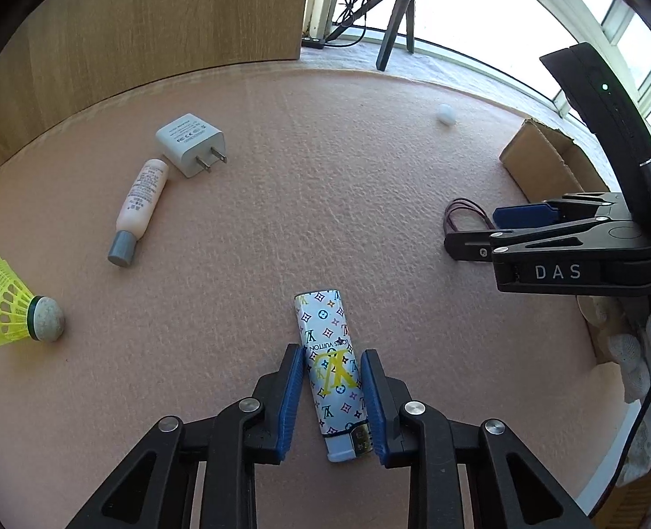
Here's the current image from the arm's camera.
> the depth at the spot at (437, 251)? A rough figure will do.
Roughly 17 cm from the viewpoint.
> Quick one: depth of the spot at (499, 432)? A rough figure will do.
It's 6 cm away.
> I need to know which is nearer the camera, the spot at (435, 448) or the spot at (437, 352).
The nearer one is the spot at (435, 448).
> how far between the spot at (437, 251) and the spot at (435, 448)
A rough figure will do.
Best guess: 13 cm.
